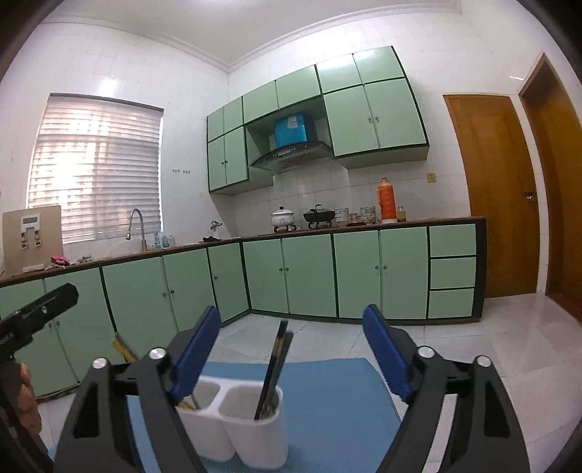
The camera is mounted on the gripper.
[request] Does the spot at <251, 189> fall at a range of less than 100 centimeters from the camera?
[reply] No.
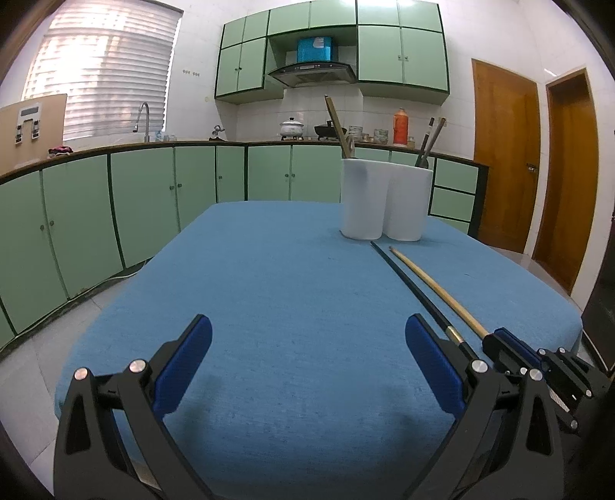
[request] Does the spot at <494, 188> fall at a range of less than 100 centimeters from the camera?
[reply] No.
